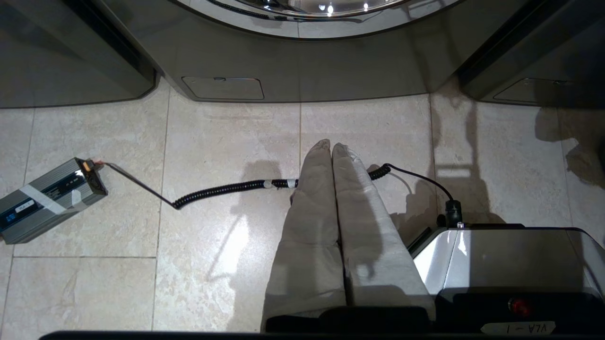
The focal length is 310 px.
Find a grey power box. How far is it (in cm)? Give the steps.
Location: (57, 195)
Endpoints: (35, 179), (59, 222)
Size in pixels = sqrt((59 - 35)^2 + (222 - 179)^2) = 49 px
True size ≈ 10.8 cm
Depth = focal length * true size / size in pixels = 310 * 10.8 / 49 = 68.3 cm
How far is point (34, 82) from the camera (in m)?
0.64
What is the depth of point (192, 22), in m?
0.46
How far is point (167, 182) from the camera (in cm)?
74.6
